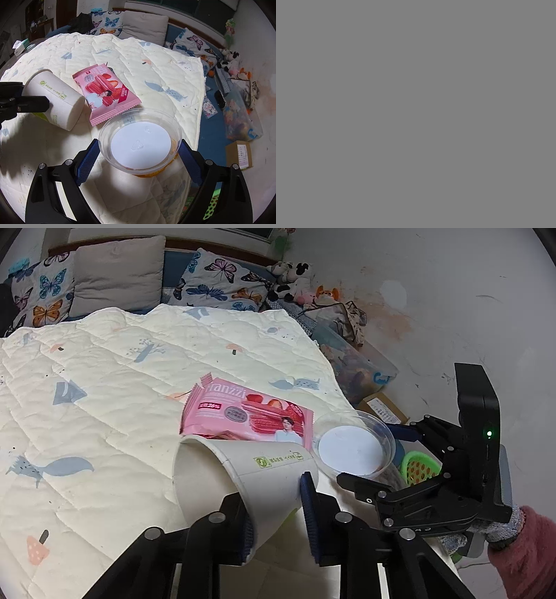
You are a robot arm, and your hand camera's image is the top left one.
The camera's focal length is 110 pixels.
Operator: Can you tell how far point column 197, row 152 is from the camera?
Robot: about 8.1 cm
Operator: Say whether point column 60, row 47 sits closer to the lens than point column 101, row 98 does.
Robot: nope
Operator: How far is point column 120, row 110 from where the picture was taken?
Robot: about 14.5 cm
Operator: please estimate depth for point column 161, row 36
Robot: about 103.5 cm
